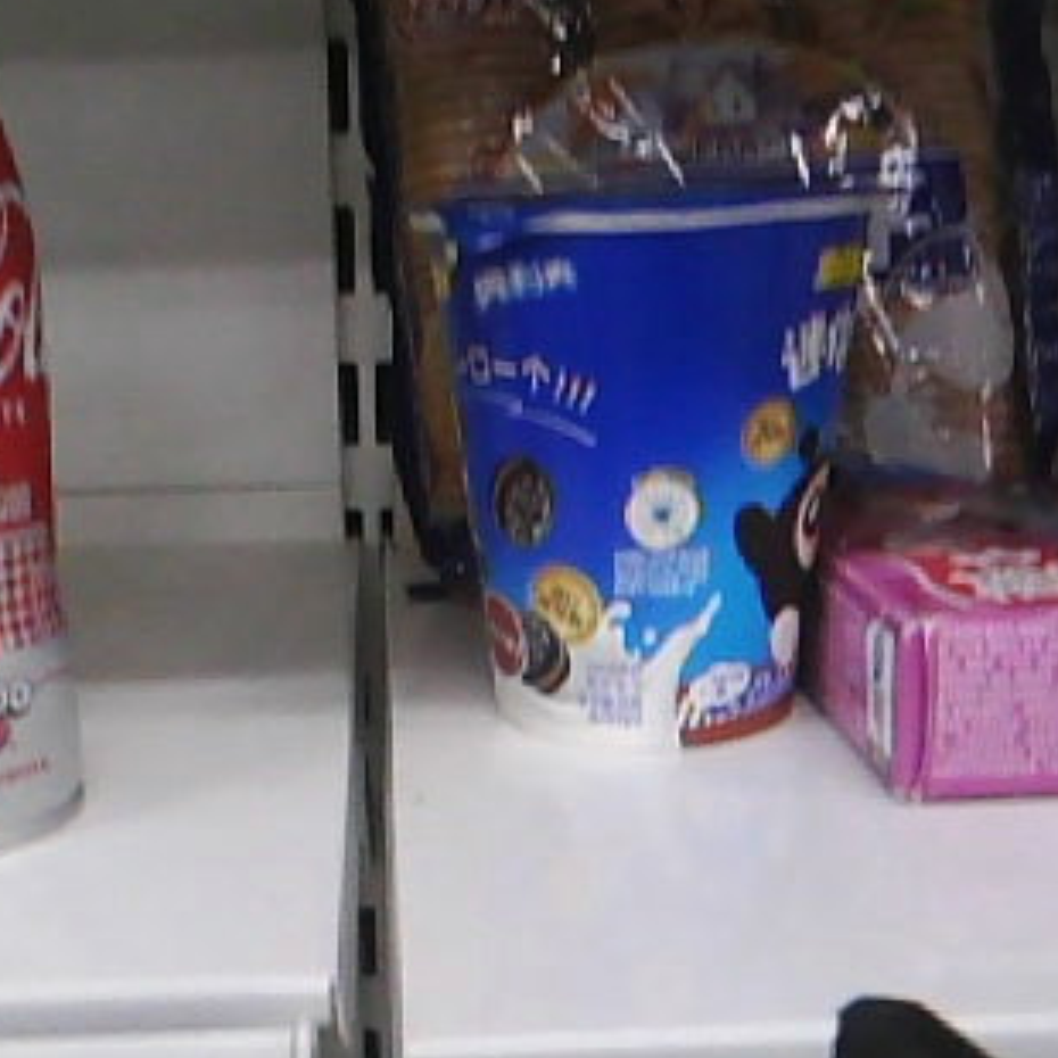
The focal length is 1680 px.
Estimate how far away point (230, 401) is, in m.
0.576
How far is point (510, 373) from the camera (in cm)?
33.7
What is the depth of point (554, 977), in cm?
25.5
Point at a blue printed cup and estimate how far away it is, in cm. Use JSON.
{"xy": [653, 346], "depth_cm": 32.3}
